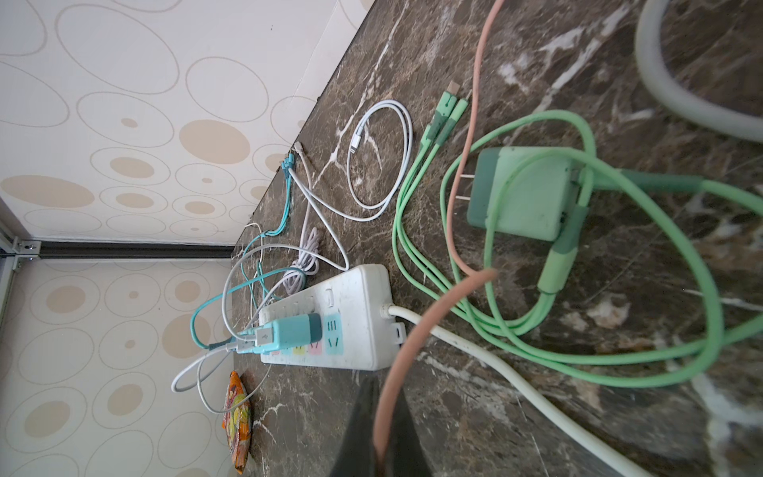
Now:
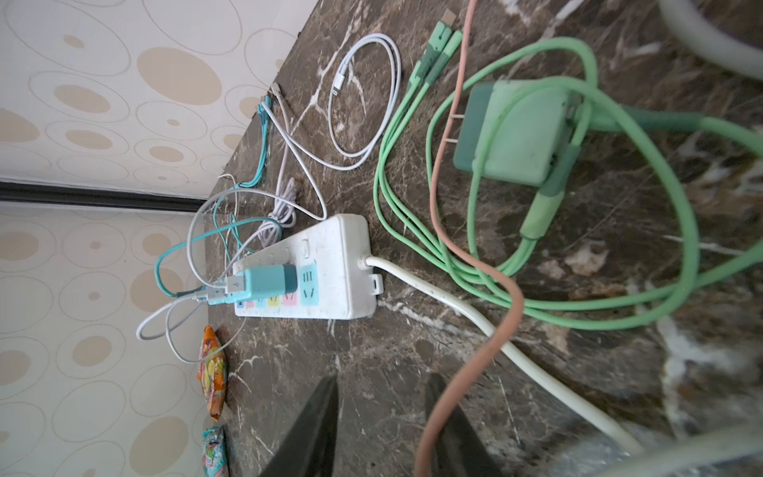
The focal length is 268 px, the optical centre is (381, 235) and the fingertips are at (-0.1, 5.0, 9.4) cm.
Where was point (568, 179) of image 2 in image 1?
[580, 235]
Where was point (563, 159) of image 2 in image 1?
[572, 219]
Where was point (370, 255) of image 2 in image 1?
[391, 304]
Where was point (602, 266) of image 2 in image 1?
[626, 319]
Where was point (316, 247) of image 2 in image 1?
[340, 297]
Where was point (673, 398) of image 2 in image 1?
[723, 464]
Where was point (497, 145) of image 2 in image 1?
[507, 206]
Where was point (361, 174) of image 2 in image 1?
[379, 225]
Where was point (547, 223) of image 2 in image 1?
[563, 278]
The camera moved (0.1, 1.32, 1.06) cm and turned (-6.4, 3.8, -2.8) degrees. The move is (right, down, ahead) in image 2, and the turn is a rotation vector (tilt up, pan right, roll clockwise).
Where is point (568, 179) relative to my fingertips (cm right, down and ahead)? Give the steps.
In image 1: (580, 235)
Lens distortion: small, but non-square pixels can throw off triangulation
Depth: about 12.7 cm
Right of the camera: about 8.9 cm
Down from the camera: about -2.5 cm
From the fingertips = (right, down, depth) - fingertips = (8.9, -2.5, 12.7) - (-0.1, 5.0, 9.4) = (9.0, -7.5, 3.3) cm
Between the fingers? no
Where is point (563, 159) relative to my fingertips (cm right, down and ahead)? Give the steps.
In image 1: (572, 219)
Lens distortion: small, but non-square pixels can throw off triangulation
Depth: about 11.1 cm
Right of the camera: about 7.6 cm
Down from the camera: about -3.0 cm
From the fingertips = (right, down, depth) - fingertips = (7.6, -3.0, 11.1) - (-0.1, 5.0, 9.4) = (7.7, -8.0, 1.7) cm
Between the fingers? no
